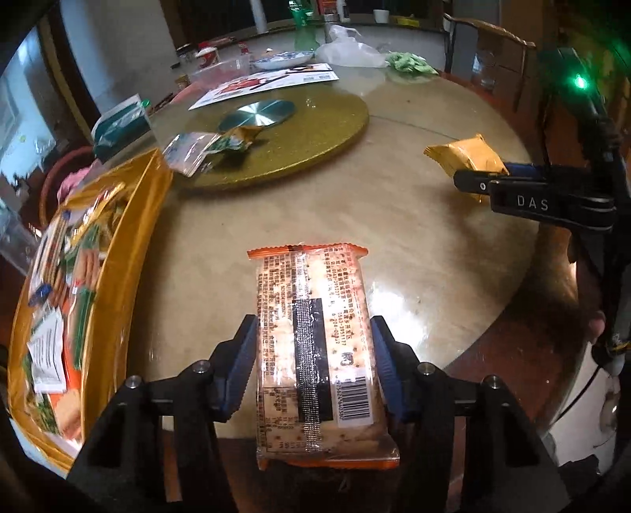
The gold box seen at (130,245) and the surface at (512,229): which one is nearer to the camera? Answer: the gold box seen at (130,245)
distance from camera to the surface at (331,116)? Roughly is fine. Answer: 11 inches
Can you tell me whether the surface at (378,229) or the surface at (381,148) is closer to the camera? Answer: the surface at (378,229)
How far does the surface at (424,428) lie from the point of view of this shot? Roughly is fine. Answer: 2 inches
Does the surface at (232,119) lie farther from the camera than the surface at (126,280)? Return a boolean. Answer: true
